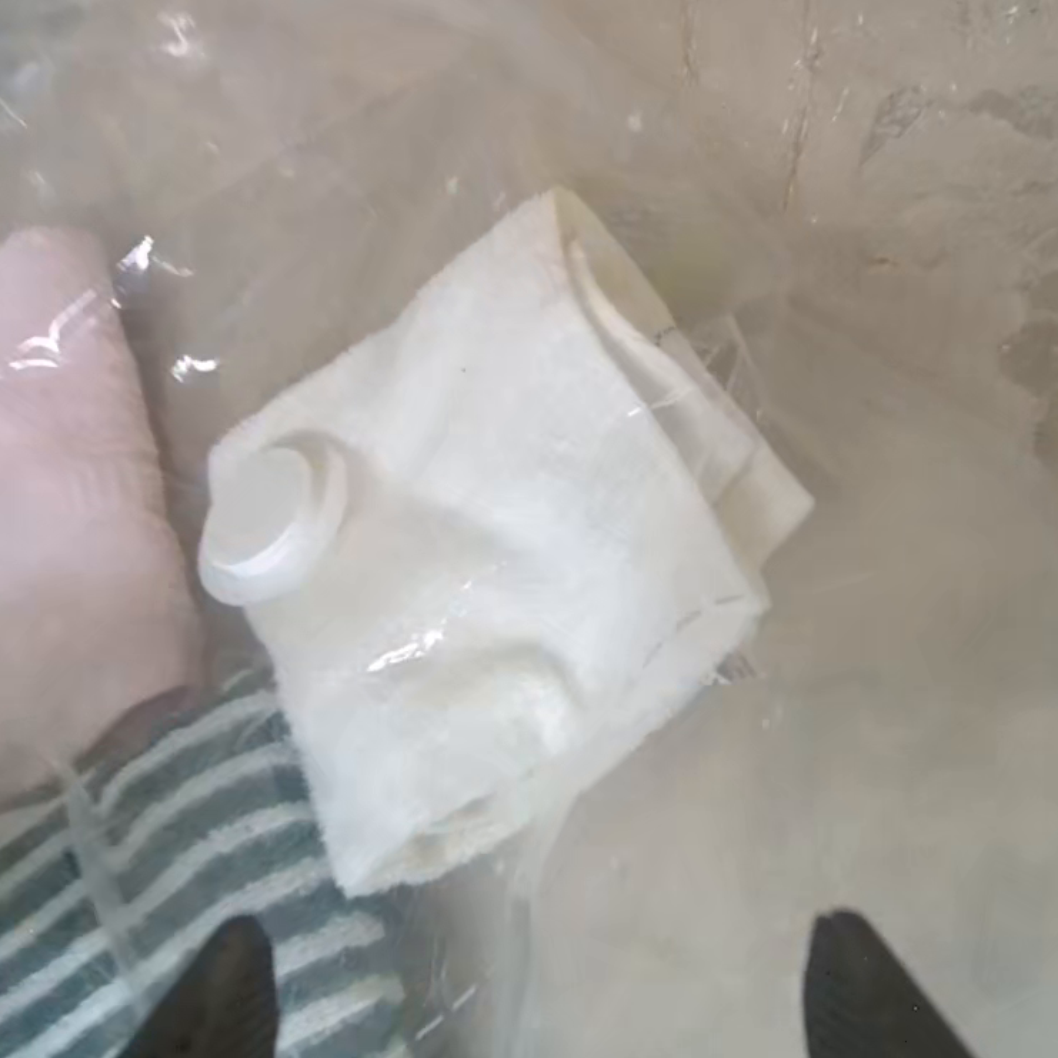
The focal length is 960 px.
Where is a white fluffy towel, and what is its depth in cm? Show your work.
Pixel: (506, 509)
Opposite edges: (284, 706), (709, 375)
Size in the image = √((709 - 284)² + (706 - 375)²) = 539 px
True size ≈ 14.7 cm
Depth = focal length · true size / size in the image = 960 · 14.7 / 539 = 26.2 cm
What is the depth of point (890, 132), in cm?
29.9
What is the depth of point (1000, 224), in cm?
27.8
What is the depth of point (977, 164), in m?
0.286
